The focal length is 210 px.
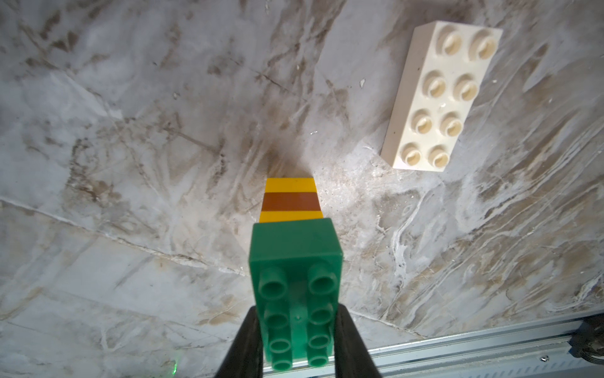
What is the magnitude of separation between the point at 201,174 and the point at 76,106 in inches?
2.81

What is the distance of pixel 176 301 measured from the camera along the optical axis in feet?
0.645

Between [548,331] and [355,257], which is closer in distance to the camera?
[355,257]

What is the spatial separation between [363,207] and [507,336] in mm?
264

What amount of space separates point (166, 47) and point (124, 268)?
16.3 cm

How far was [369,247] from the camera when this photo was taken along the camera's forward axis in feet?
0.576

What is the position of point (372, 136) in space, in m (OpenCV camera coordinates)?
(0.046, -0.035, 0.133)

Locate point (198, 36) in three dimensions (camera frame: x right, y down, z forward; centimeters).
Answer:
(-5.0, -7.5, 10.6)

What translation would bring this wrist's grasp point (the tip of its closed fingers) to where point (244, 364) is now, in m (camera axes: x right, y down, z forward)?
(-0.017, -0.002, -0.030)

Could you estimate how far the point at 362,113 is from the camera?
0.126 metres

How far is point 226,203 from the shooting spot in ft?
0.495

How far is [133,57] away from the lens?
108mm

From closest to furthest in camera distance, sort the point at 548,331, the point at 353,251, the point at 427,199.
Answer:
the point at 427,199, the point at 353,251, the point at 548,331

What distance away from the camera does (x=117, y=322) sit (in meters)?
0.207

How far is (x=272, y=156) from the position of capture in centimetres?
13.6

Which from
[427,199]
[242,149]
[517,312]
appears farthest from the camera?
[517,312]

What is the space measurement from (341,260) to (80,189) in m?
0.176

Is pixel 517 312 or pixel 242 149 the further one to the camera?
pixel 517 312

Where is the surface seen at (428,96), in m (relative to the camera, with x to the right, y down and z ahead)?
(0.063, -0.045, 0.102)

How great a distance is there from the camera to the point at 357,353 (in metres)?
0.066

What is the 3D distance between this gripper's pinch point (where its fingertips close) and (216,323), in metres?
0.160

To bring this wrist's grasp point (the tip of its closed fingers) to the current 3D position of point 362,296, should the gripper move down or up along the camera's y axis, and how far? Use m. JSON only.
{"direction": "down", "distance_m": 0.040}

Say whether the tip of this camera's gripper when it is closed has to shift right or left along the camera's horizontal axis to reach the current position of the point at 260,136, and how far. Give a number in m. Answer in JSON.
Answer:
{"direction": "left", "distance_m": 0.023}

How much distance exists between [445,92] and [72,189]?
0.229 metres

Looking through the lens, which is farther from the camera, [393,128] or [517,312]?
[517,312]

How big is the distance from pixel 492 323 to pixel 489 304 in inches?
1.44

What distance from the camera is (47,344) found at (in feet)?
0.720
